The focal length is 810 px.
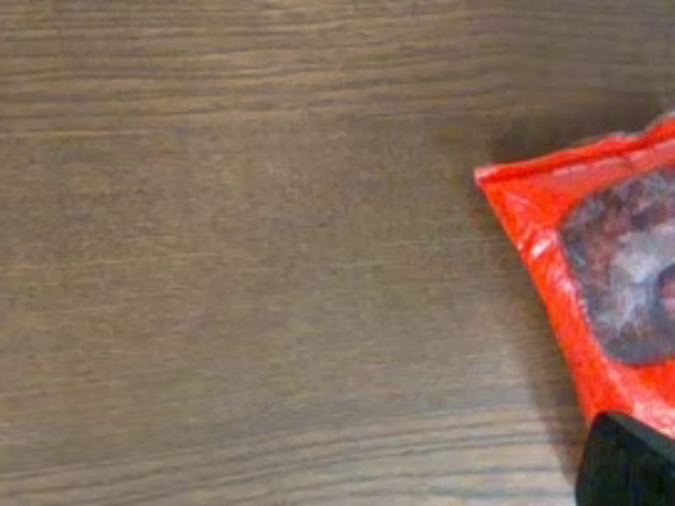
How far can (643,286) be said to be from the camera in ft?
1.134

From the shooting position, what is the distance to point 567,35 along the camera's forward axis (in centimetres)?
37.1

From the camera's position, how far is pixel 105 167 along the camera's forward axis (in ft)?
1.073

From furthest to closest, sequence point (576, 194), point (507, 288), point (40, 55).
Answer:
point (507, 288)
point (576, 194)
point (40, 55)

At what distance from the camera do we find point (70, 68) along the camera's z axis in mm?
323

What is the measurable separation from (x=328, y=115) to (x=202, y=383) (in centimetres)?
12.5

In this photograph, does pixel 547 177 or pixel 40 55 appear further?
pixel 547 177

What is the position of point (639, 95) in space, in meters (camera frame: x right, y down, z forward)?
(0.131, -0.071, 0.379)

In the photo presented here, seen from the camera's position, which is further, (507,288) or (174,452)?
(507,288)

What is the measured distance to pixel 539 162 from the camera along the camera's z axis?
0.346 meters

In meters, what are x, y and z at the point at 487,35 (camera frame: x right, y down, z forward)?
(0.065, -0.096, 0.363)

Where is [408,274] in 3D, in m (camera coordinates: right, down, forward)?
(0.028, 0.008, 0.356)

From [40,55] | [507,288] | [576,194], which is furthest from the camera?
[507,288]

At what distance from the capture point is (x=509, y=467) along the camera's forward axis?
36.7 cm

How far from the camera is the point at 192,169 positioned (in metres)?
0.335

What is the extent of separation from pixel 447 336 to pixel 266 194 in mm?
98

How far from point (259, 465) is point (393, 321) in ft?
0.270

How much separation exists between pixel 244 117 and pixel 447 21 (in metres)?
0.100

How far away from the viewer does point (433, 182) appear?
35.9cm

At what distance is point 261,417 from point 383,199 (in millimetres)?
105

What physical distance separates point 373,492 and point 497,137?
160 millimetres

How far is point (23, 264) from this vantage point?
32.0cm

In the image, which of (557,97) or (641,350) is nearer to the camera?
(641,350)
